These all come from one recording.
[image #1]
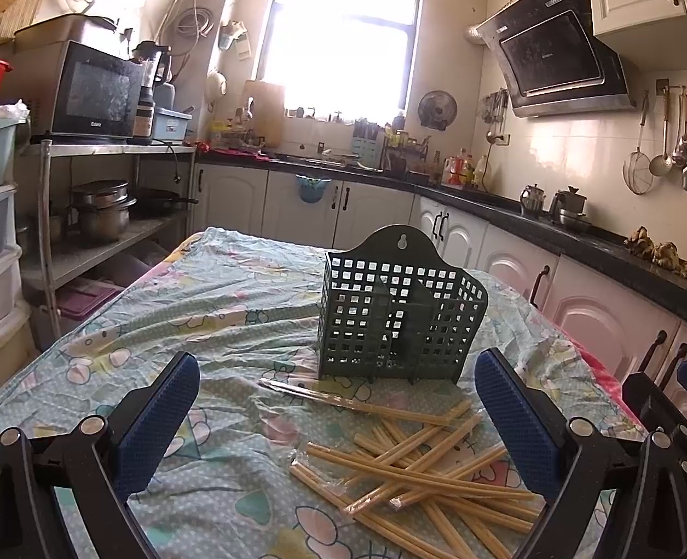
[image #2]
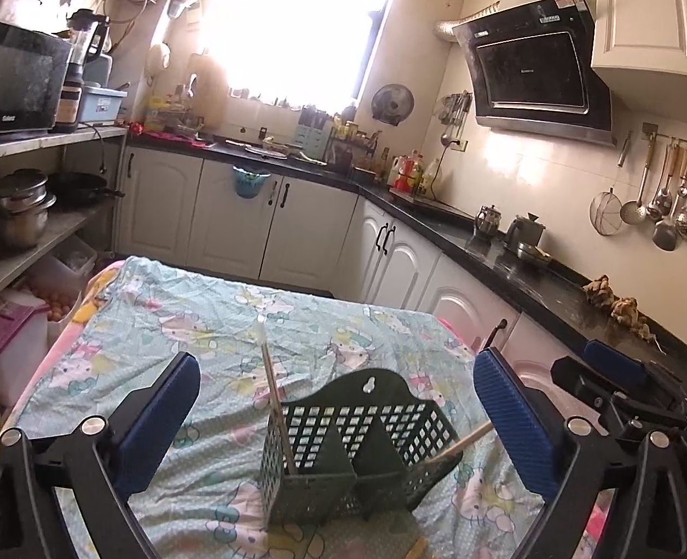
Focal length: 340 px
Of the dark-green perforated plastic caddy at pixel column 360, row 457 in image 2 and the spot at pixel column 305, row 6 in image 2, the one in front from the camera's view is the dark-green perforated plastic caddy at pixel column 360, row 457 in image 2.
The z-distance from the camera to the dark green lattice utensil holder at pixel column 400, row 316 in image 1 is 0.357 m.
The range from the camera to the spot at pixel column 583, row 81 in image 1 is 0.975 m.
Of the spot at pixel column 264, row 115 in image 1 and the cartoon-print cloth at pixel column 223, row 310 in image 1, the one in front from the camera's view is the cartoon-print cloth at pixel column 223, row 310 in image 1.
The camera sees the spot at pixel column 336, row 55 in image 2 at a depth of 1.961 m.
